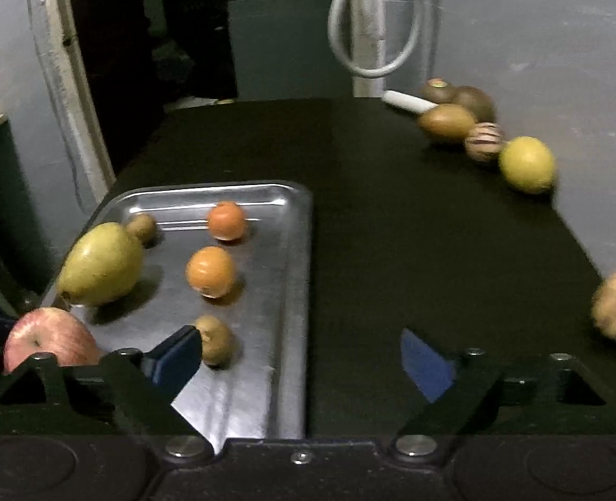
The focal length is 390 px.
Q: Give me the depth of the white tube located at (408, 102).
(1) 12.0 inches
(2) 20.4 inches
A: 2
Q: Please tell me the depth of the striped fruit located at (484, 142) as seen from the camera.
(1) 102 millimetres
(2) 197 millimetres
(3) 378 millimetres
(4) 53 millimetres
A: 3
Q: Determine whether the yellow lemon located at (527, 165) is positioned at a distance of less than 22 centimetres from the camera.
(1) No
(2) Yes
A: 1
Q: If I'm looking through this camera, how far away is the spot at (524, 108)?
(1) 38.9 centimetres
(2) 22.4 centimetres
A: 1
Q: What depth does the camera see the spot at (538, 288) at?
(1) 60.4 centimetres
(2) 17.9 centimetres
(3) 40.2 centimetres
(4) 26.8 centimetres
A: 4
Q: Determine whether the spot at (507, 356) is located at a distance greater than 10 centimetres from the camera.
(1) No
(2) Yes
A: 2
